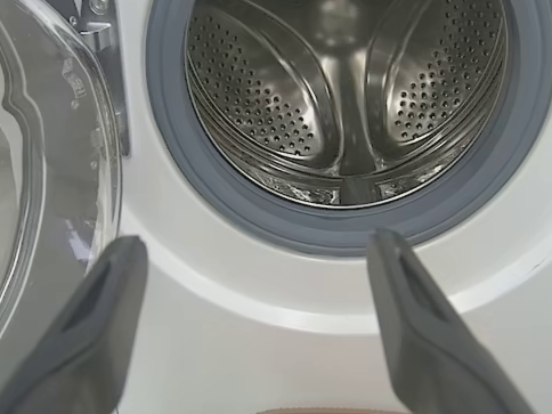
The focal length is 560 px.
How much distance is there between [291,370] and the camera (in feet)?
1.954

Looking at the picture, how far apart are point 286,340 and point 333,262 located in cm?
9.8

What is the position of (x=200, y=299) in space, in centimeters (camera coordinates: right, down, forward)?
(-7.9, 9.8, 58.6)

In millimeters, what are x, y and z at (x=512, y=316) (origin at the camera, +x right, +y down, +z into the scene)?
(229, 106, 532)

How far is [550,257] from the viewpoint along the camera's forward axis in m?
0.505

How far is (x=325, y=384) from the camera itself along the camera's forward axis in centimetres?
59.4

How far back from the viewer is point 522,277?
51.9 cm

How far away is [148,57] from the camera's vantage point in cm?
46.2

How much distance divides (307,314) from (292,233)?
90mm

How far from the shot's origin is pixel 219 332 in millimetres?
593

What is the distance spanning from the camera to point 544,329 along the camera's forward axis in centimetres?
52.6

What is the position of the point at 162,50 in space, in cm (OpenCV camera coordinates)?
(-9.6, -13.3, 46.5)

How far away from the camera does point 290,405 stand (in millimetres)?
614

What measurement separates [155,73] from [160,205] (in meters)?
0.135

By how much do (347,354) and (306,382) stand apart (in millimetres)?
59

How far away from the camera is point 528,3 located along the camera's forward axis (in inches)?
16.38
